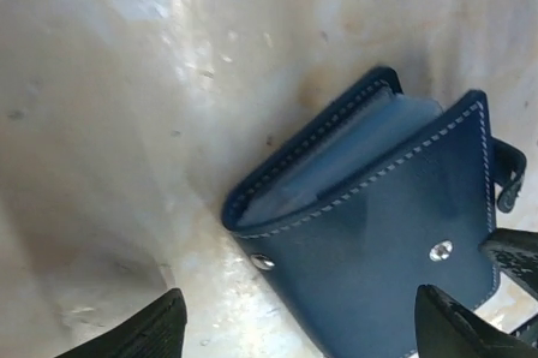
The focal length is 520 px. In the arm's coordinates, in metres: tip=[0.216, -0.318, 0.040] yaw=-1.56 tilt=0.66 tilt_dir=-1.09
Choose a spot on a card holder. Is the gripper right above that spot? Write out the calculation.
Card holder: pixel (360, 219)
Where the gripper would land: (290, 284)
Gap right in the image ≈ 0.019 m
Gap up in the image ≈ 0.020 m
Image right, in the arm's axes = (cos(yaw), sin(yaw)) = (cos(-1.56), sin(-1.56)) = (0.011, -1.000)
Image up, in the arm's axes = (-sin(yaw), cos(yaw)) = (1.000, 0.011)
Move = gap right · image right + gap up · image up = 0.019 · (0.011, -1.000) + 0.020 · (1.000, 0.011) = (0.020, -0.019) m
New position = tip + move = (0.216, -0.318) + (0.020, -0.019) = (0.236, -0.337) m
Length of the move = √(0.020² + (-0.019)²) = 0.028 m
Lined up (within 0.02 m)? 0.028 ≥ 0.02, so no
